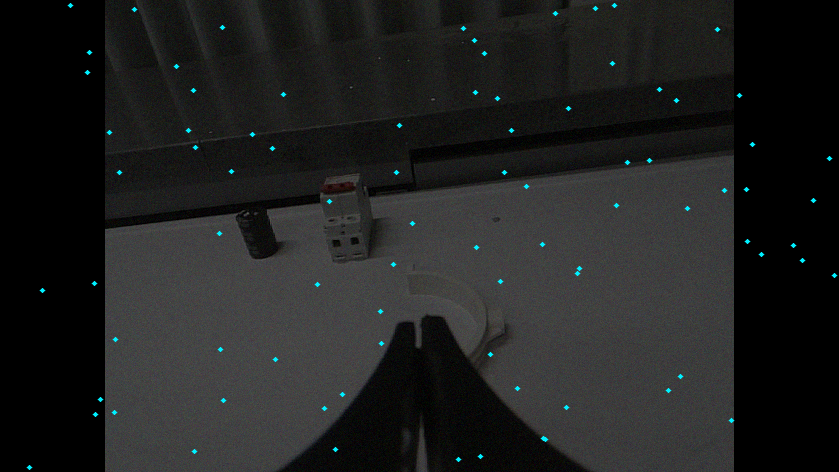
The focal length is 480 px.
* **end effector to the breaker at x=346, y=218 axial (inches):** 13.0
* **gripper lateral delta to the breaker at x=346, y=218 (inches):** left: 2.8
